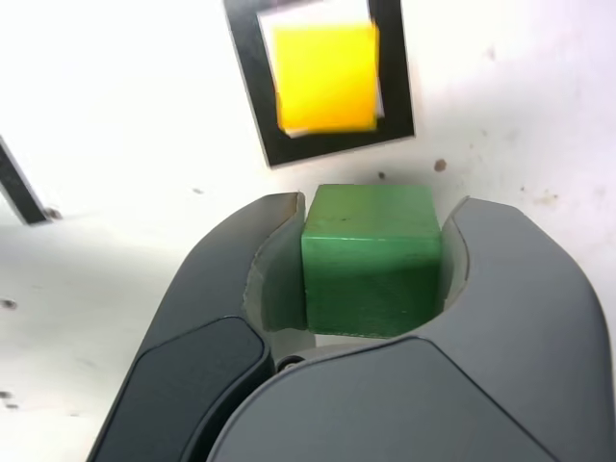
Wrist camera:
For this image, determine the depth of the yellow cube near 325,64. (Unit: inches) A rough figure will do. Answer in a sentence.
From the lens, the yellow cube near 325,64 is about 6 in away.
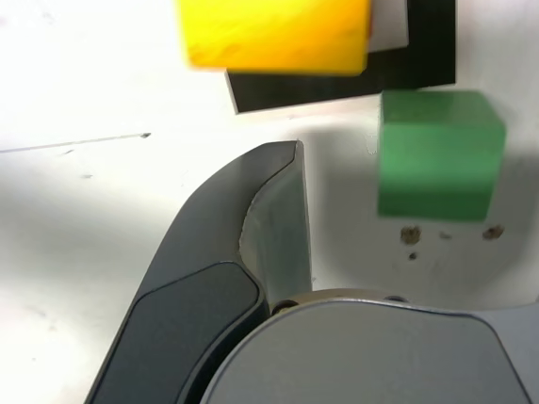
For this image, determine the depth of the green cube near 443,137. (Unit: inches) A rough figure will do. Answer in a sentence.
From the lens, the green cube near 443,137 is about 5 in away.
